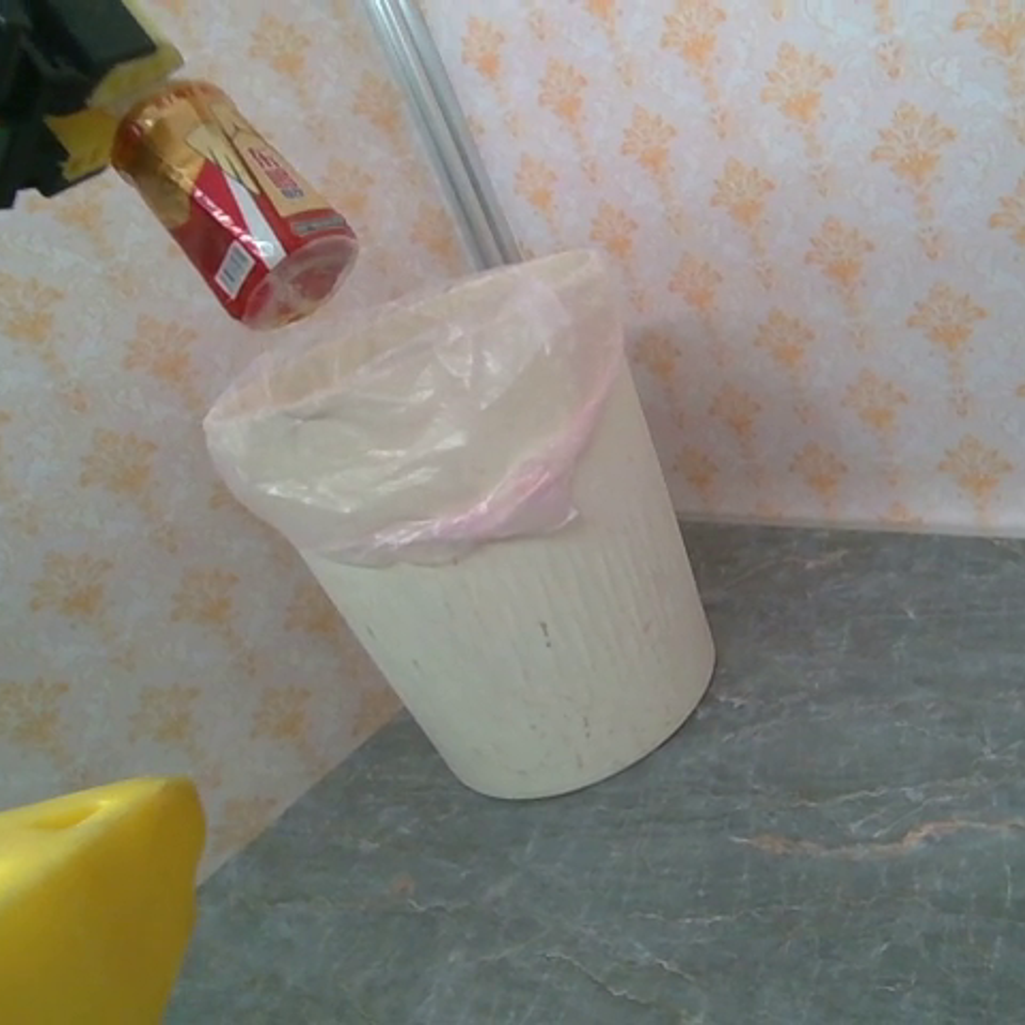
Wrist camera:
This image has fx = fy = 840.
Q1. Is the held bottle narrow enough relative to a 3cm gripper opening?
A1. No.

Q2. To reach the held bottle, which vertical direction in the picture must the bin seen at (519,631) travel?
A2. up

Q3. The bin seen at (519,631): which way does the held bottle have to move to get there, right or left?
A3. right

